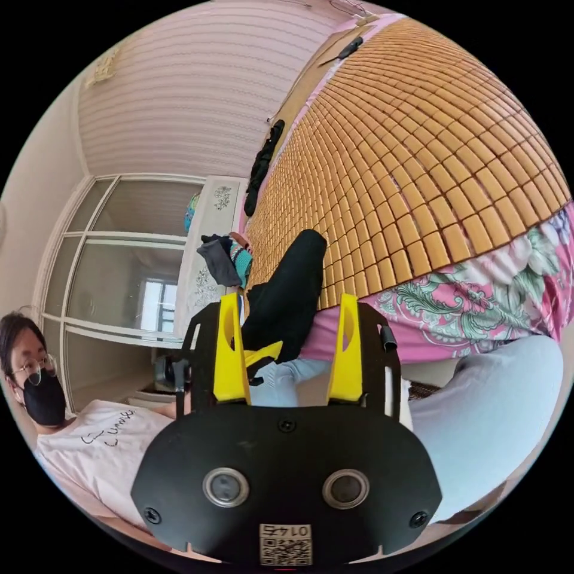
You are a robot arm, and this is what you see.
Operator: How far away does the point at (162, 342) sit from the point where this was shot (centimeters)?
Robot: 107.7
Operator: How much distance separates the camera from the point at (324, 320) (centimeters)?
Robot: 28.9
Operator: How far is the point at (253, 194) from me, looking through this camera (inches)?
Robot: 39.6
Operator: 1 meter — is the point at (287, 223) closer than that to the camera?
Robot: yes
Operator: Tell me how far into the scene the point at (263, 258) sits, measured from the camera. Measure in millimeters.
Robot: 706
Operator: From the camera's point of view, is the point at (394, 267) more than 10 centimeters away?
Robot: yes
